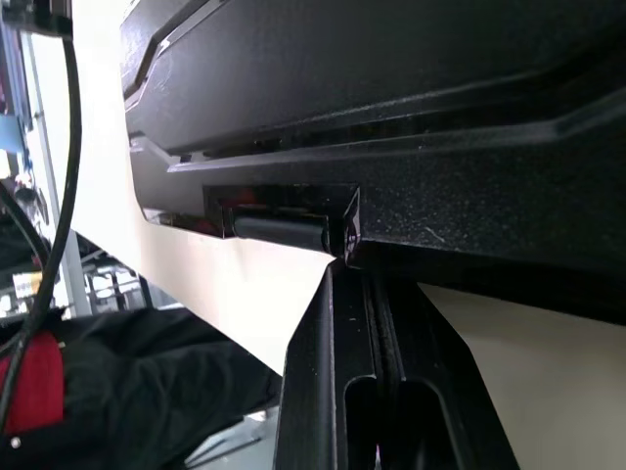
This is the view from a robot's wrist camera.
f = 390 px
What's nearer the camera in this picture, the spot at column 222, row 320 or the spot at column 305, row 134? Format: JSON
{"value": "spot at column 305, row 134"}
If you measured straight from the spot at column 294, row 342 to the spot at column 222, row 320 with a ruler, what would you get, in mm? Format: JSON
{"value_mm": 110}
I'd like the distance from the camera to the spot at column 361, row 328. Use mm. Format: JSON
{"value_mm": 64}
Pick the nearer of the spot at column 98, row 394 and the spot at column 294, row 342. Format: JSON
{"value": "spot at column 294, row 342"}
